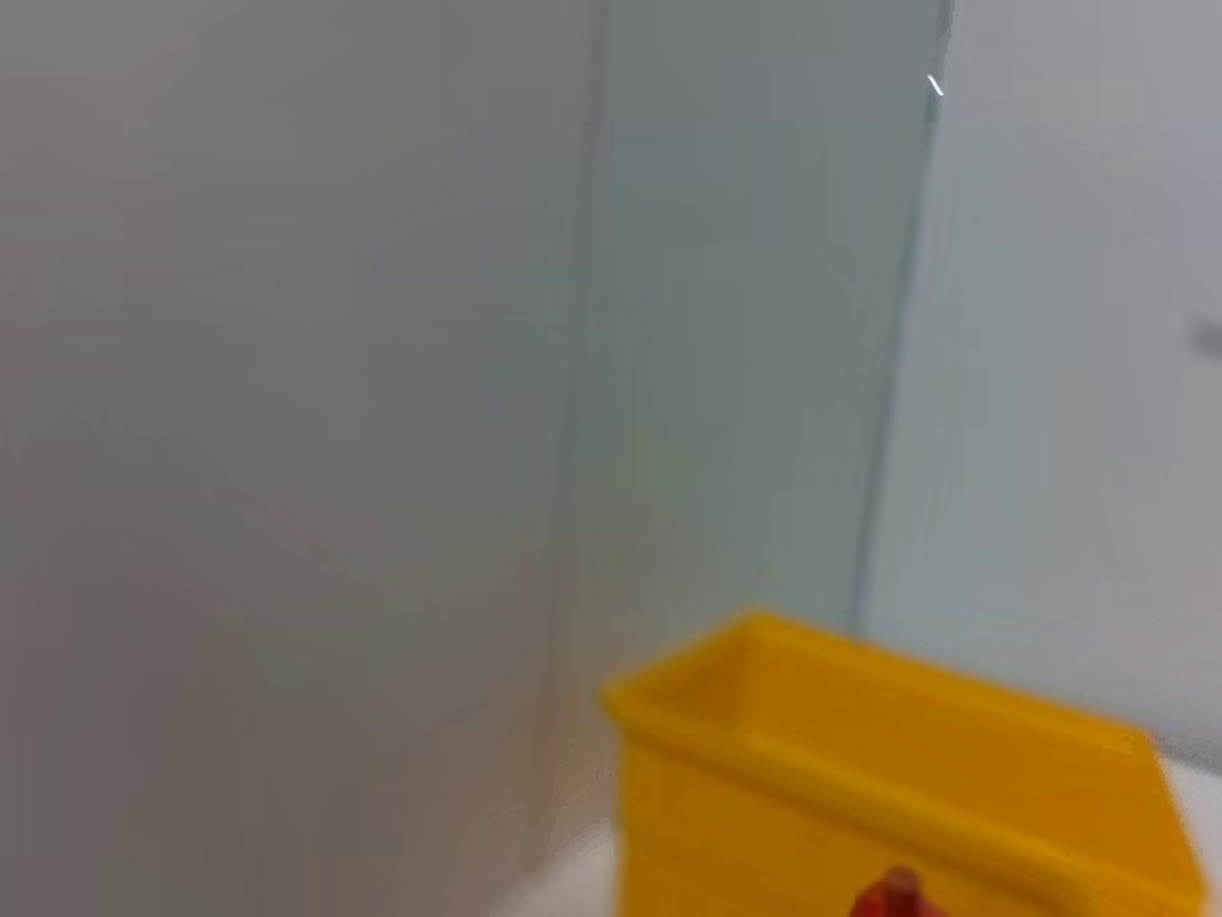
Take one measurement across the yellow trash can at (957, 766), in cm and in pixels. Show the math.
Actual size ≈ 21.9 cm
Edge pixels: (621, 766), (1159, 766)
Apparent size = 1159 - 621 = 538 px
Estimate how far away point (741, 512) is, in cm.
65.2
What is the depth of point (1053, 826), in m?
0.503
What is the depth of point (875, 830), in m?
0.412
